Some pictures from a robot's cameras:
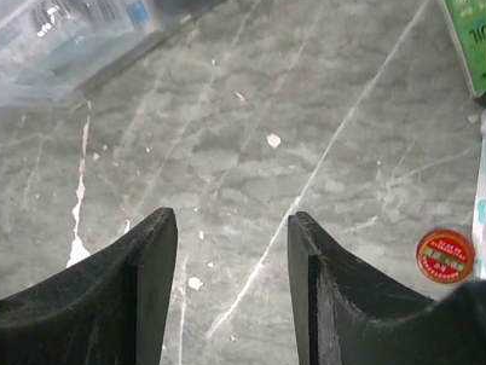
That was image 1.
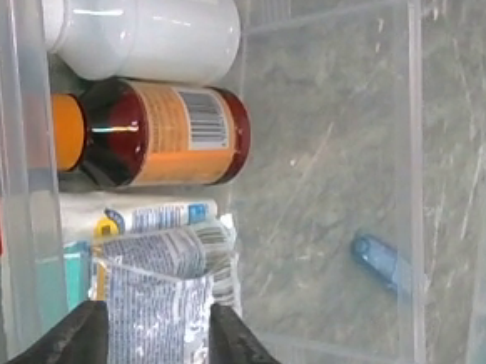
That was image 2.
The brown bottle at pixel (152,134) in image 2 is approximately 4.2 centimeters in width.
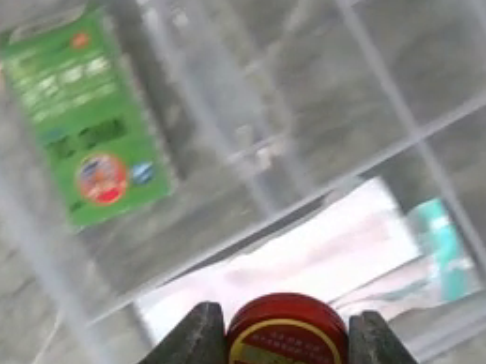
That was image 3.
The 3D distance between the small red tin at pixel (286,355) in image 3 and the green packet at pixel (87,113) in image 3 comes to 11.2 centimeters.
